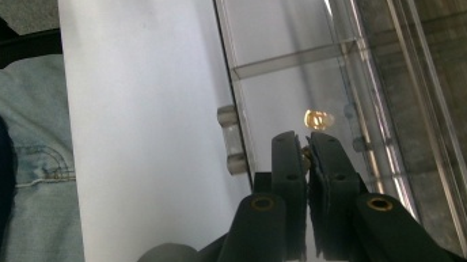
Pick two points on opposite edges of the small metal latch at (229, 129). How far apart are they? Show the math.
True size: about 3.4 cm
Edges: (225, 106), (238, 172)
Apparent size = sqrt((238 - 225)^2 + (172 - 106)^2) = 67 px
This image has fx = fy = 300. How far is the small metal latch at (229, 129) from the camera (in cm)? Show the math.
Distance = focal length * true size / apparent size = 300 * 3.4 / 67 = 15.2 cm
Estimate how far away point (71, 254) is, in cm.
29.4
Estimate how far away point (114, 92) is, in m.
0.242
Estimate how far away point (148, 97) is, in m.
0.240
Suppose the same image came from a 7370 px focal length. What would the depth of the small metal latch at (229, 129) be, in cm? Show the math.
Distance = focal length * true size / apparent size = 7370 * 3.4 / 67 = 374.0 cm
